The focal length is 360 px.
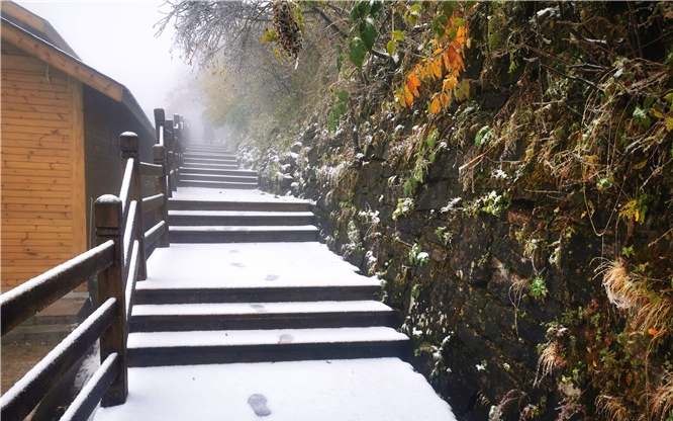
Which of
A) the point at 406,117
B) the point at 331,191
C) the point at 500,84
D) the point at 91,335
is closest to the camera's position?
the point at 91,335

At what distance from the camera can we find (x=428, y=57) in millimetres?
2570

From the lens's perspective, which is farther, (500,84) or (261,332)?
(261,332)

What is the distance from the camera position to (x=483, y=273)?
2197 mm

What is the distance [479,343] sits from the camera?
2184mm

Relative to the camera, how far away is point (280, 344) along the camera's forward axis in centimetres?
283

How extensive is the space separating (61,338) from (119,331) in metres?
4.54

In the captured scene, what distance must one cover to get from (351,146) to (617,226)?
331 cm

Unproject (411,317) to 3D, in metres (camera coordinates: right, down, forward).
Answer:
(0.62, 0.88, 2.97)

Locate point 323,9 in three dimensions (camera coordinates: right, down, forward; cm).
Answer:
(-14, -228, 410)

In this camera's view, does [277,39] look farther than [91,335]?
Yes

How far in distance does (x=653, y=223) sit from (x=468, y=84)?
4.31 feet

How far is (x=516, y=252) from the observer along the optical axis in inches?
76.9

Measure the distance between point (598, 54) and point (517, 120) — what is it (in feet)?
1.51

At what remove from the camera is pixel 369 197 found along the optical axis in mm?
3861

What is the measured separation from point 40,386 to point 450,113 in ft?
8.73

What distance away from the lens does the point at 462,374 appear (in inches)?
91.4

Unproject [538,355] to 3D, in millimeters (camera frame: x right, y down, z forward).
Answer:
(992, 714, 1778)

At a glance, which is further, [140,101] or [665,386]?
[140,101]

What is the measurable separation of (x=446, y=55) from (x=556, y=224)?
120 centimetres

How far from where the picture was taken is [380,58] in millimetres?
3584

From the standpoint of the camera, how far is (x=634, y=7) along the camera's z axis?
143 cm

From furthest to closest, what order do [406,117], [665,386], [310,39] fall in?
[310,39] → [406,117] → [665,386]
